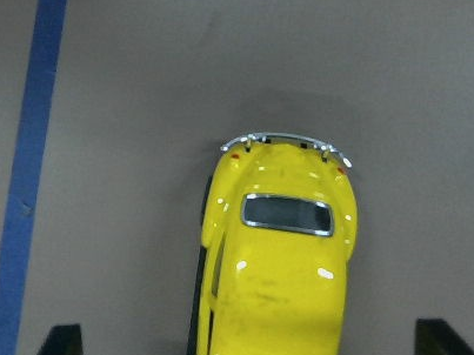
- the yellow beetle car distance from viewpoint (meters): 0.154
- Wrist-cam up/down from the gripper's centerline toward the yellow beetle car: up
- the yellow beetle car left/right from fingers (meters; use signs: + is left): -0.009
